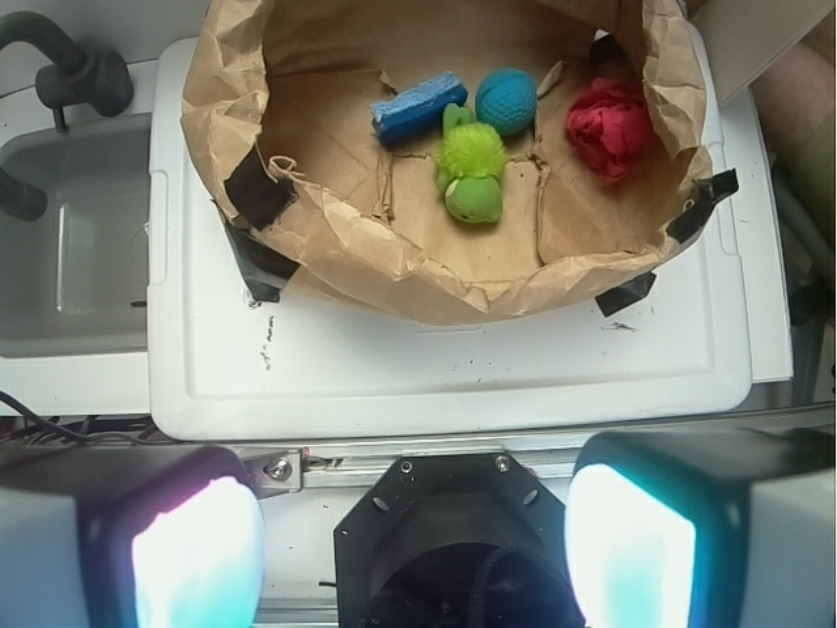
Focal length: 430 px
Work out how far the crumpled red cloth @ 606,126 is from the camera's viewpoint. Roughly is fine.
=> approx. 10 in
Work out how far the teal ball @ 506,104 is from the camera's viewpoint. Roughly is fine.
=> approx. 10 in
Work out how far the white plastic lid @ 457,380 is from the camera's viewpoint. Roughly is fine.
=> approx. 11 in
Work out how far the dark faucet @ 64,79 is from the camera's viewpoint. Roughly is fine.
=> approx. 11 in
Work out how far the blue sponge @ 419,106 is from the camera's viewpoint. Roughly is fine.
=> approx. 11 in
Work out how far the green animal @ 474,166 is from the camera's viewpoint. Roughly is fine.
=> approx. 10 in
